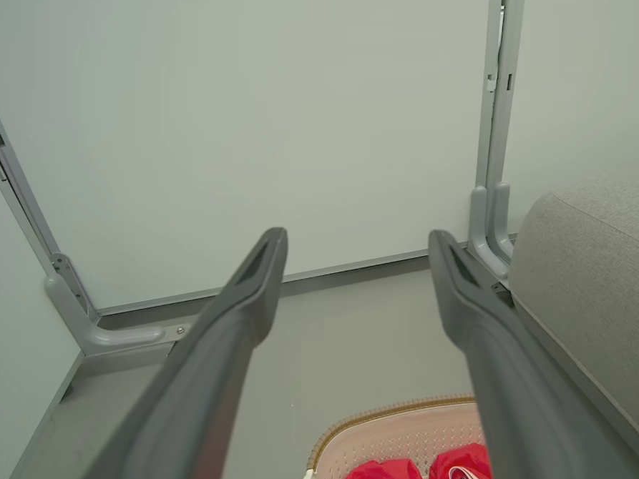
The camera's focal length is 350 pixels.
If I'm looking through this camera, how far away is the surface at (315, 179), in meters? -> 0.786 m.
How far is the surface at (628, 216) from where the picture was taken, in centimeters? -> 45.3 cm.
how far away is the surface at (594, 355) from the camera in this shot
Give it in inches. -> 18.8 in.
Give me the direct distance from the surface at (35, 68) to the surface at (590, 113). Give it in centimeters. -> 118.6 cm.
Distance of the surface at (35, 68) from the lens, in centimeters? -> 61.0 cm.
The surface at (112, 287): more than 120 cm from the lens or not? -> Nope.
